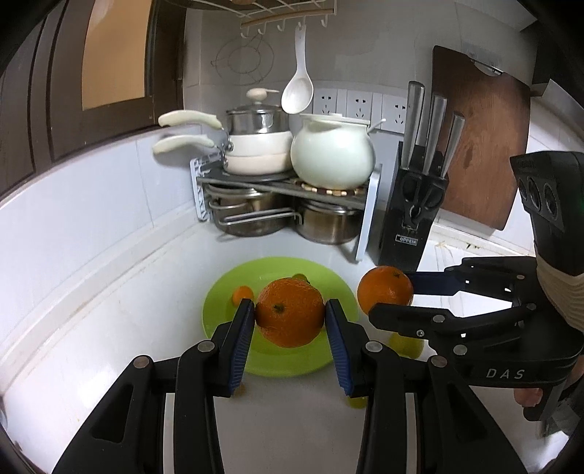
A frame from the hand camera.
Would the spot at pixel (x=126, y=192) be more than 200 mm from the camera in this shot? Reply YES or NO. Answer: YES
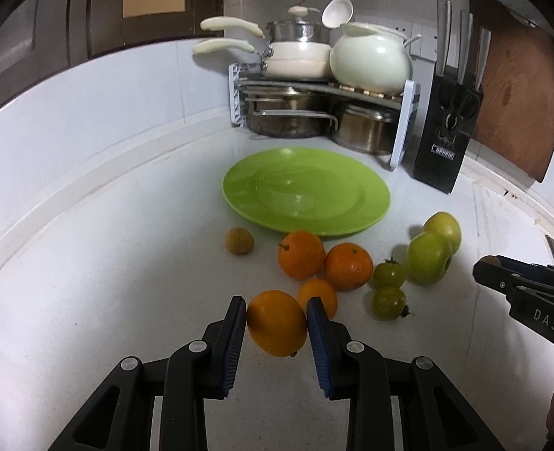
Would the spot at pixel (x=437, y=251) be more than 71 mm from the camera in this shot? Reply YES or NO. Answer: YES
